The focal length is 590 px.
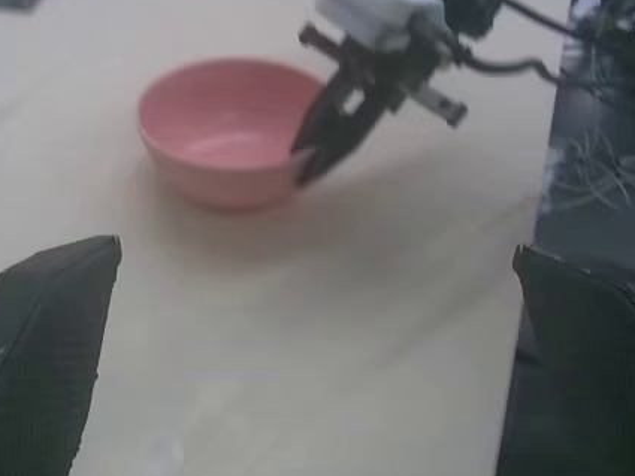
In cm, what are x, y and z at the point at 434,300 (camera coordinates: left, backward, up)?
(-6.7, -35.2, -3.6)

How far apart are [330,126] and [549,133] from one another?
0.211 meters

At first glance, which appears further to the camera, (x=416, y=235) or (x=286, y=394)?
(x=416, y=235)

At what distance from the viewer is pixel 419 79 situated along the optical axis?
0.336 meters

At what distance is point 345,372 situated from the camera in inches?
12.39

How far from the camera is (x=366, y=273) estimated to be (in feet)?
1.182

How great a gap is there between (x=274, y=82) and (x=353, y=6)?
122 mm

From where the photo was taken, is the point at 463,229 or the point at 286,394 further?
the point at 463,229

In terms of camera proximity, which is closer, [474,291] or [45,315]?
[45,315]

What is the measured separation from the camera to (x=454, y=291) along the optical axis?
35.8cm

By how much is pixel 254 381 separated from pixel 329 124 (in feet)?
0.509

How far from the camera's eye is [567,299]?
0.087 m

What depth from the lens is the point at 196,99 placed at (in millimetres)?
412

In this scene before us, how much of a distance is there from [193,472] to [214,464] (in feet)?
0.033

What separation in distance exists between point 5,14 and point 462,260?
473 mm

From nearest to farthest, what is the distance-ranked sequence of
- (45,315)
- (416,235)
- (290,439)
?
(45,315) < (290,439) < (416,235)

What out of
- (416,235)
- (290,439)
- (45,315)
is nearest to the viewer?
(45,315)

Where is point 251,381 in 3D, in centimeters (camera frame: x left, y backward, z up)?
(3.5, -30.6, -7.4)

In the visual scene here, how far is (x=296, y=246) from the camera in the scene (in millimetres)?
368

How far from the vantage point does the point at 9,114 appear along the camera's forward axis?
1.412ft

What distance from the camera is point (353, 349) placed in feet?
1.064

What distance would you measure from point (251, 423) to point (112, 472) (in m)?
0.068

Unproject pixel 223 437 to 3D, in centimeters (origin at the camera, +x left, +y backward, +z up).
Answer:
(4.6, -28.4, -9.6)
